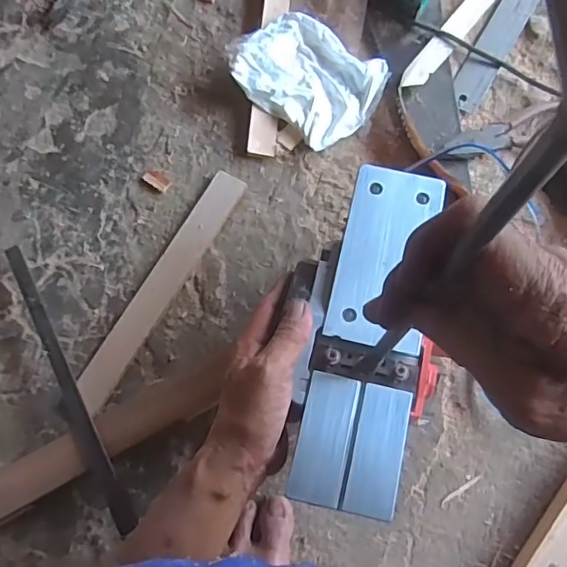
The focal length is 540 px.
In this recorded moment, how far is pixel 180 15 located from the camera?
2.255ft

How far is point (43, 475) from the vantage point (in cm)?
51.9

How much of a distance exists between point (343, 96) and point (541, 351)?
0.49m

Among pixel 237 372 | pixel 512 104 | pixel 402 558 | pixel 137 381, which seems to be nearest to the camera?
pixel 237 372

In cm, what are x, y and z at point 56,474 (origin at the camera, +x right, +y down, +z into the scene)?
(-21.3, 18.2, 51.7)

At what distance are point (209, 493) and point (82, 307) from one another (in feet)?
1.04

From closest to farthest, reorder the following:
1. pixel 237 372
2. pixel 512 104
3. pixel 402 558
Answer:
pixel 237 372 → pixel 402 558 → pixel 512 104

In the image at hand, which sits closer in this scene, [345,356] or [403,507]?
[345,356]

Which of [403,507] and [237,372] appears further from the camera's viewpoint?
[403,507]

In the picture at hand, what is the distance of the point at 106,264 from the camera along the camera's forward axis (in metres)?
0.61

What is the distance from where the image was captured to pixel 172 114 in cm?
65.2

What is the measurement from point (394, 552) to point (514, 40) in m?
0.60

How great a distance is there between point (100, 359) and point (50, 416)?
0.08 m

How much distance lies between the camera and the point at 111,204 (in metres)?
0.63

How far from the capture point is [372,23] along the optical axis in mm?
649

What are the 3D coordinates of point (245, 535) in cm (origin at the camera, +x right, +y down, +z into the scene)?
(-3.4, 23.8, 50.2)

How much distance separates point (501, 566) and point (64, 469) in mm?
427

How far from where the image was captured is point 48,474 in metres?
0.52

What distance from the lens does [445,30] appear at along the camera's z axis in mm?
652

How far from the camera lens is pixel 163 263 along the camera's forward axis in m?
0.59

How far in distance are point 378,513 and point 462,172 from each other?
0.40 m

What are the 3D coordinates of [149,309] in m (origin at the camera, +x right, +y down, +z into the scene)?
(-0.141, 0.029, 0.582)

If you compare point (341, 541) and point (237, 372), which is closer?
point (237, 372)
